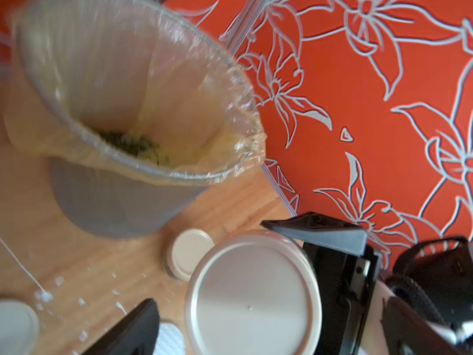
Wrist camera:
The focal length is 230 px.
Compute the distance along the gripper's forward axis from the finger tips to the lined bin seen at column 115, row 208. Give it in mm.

210

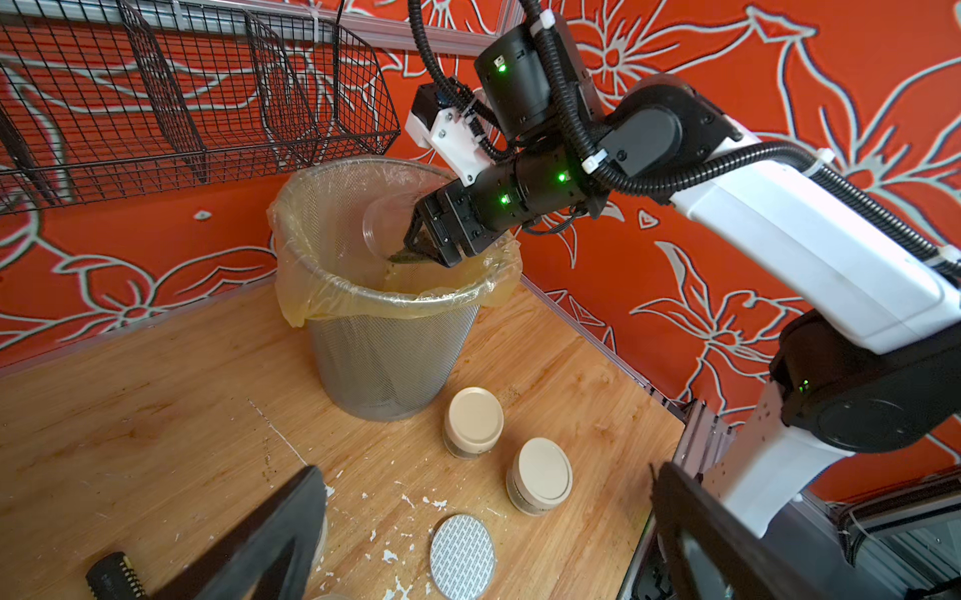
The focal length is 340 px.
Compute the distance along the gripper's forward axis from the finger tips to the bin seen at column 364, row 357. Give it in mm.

259

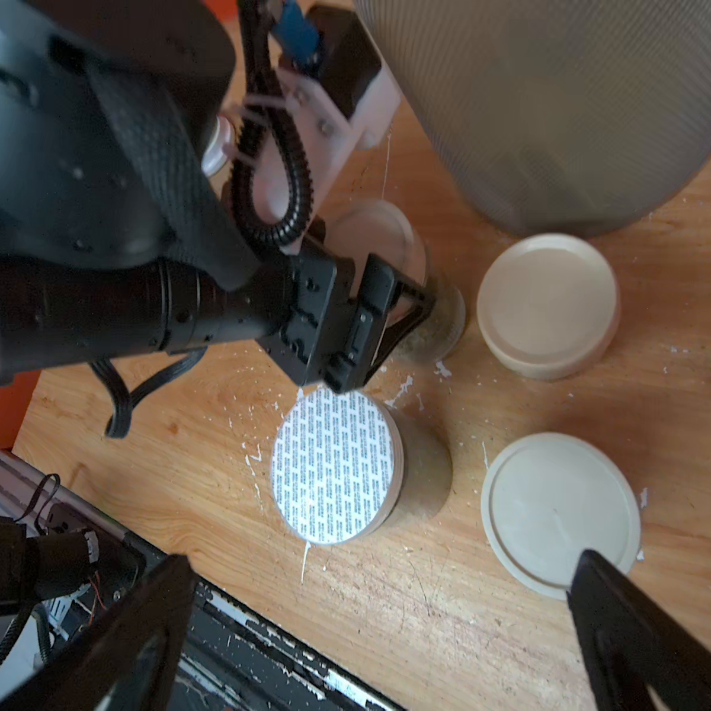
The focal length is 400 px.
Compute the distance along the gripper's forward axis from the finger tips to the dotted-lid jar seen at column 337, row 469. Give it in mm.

113

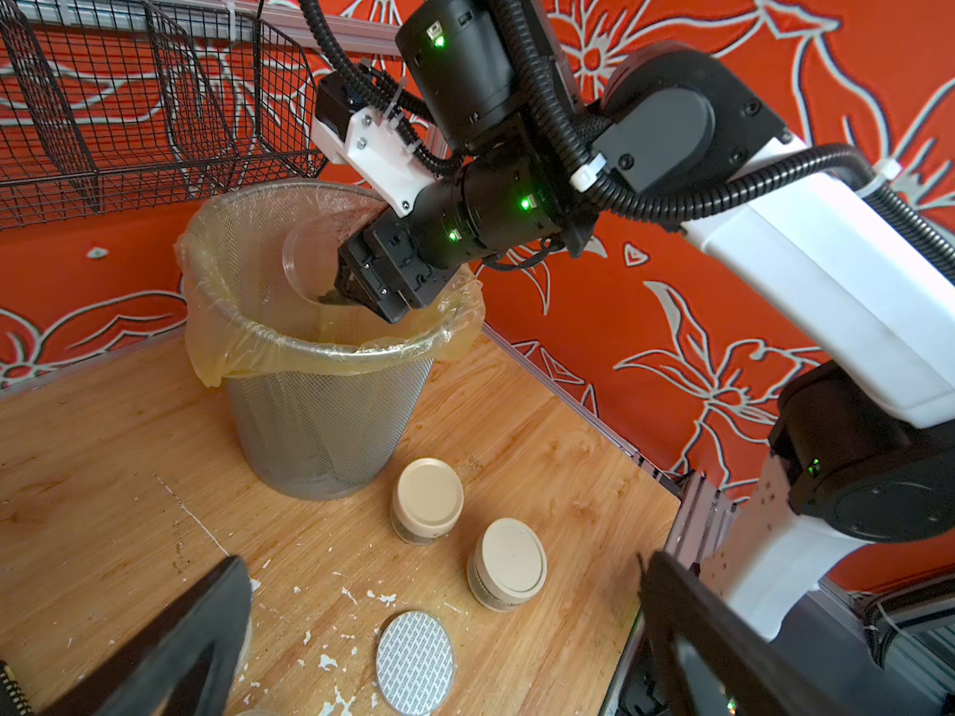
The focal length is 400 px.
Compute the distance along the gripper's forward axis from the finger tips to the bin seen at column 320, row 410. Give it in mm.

248

